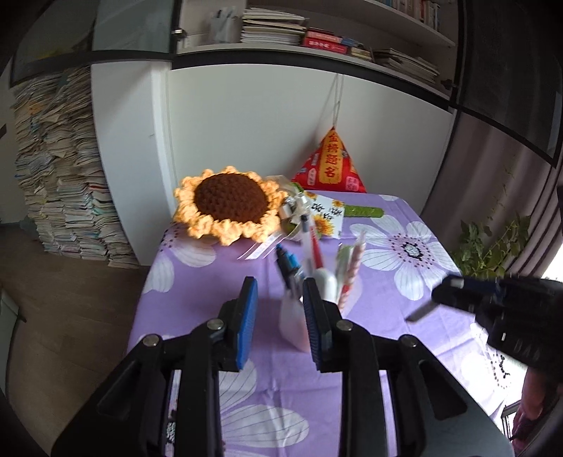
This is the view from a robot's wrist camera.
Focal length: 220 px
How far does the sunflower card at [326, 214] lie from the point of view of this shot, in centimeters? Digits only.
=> 39.8
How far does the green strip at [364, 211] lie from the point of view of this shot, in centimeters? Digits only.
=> 44.3
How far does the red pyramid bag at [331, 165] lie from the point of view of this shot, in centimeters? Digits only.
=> 55.7
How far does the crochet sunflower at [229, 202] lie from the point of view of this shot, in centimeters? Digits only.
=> 33.1
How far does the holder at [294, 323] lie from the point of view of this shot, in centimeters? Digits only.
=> 19.9
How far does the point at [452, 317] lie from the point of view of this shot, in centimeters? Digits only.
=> 25.7
